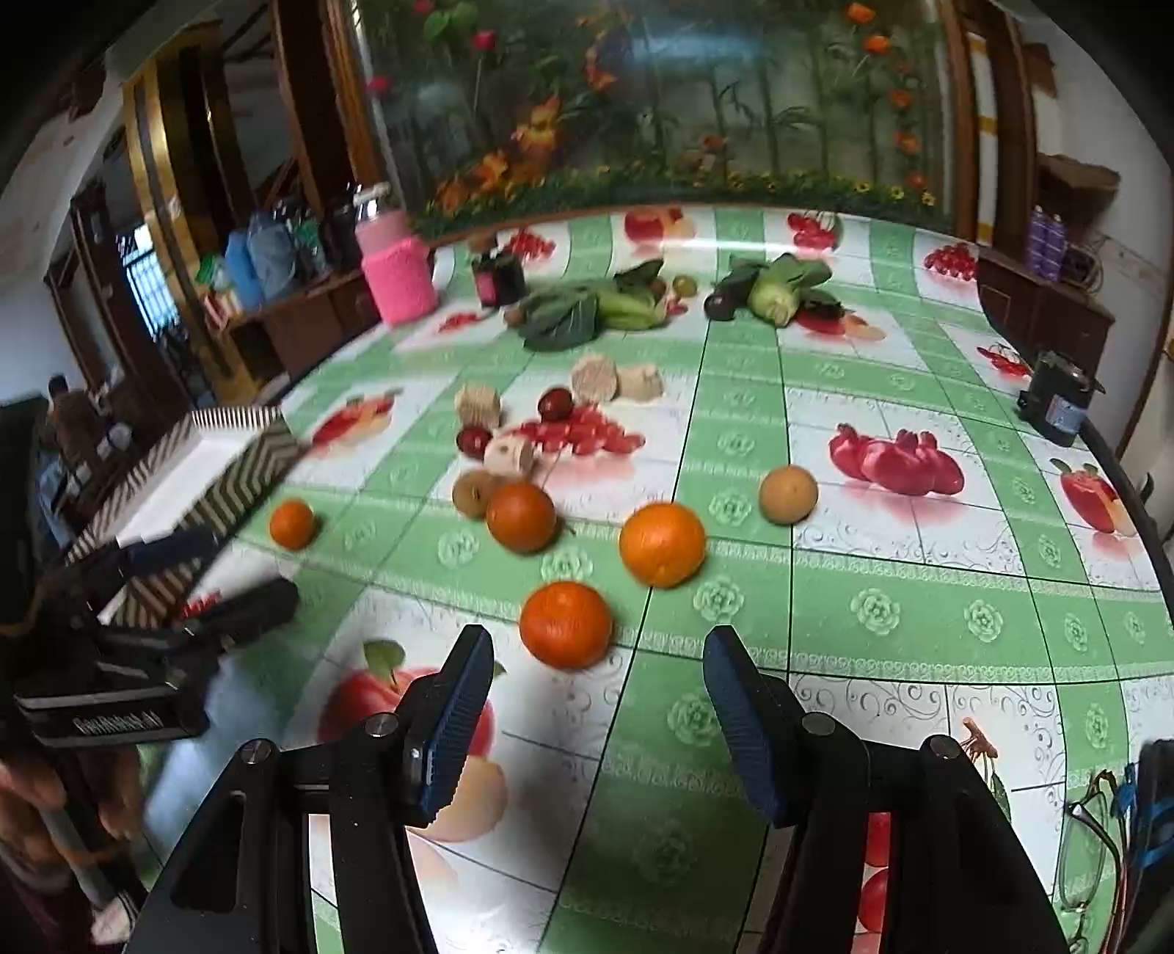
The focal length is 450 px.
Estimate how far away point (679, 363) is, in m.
0.311
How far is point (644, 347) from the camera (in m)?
0.335
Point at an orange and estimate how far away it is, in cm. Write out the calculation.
Pixel: (662, 538)
Opposite edges: (625, 565), (700, 522)
Apparent size = sqrt((700 - 625)^2 + (565 - 522)^2) = 86 px
True size ≈ 3.3 cm
Distance = focal length * true size / apparent size = 450 * 3.3 / 86 = 17.3 cm
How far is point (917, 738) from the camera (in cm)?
11.6
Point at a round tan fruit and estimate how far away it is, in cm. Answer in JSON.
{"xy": [789, 492], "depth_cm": 18.2}
